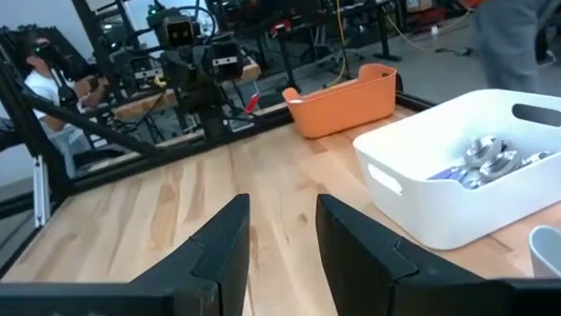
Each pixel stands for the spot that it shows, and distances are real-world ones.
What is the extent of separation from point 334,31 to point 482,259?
184.56 inches

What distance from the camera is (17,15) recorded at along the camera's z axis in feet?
9.832

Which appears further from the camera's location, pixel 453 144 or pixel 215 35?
pixel 215 35

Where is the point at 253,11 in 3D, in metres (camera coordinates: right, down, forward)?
(-0.341, -1.795, 4.132)

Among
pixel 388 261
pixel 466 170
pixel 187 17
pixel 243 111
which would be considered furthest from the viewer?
pixel 243 111

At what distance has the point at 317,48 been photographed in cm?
490.3

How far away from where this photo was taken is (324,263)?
100 millimetres

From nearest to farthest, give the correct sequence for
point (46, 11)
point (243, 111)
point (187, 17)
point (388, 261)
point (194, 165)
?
point (388, 261) → point (187, 17) → point (194, 165) → point (243, 111) → point (46, 11)

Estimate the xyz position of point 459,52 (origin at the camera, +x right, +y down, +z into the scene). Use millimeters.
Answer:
(2030, -1206, 3990)

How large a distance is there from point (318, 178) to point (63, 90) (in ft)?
5.674

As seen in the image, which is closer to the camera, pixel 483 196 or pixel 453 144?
pixel 483 196

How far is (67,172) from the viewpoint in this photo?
71.7 cm

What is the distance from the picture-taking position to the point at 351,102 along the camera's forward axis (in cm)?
61.3

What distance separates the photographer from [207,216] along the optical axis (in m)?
0.488

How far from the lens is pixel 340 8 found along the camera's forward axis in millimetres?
4360

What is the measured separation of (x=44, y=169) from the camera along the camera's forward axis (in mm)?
674

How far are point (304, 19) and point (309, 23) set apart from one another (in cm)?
8.6

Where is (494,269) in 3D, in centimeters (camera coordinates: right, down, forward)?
(17.4, 9.1, 29.0)

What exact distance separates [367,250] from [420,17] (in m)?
5.852

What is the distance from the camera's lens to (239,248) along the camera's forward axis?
7.2 centimetres

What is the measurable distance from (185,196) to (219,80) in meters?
0.206

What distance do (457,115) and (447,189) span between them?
0.564 feet

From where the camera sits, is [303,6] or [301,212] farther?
[303,6]
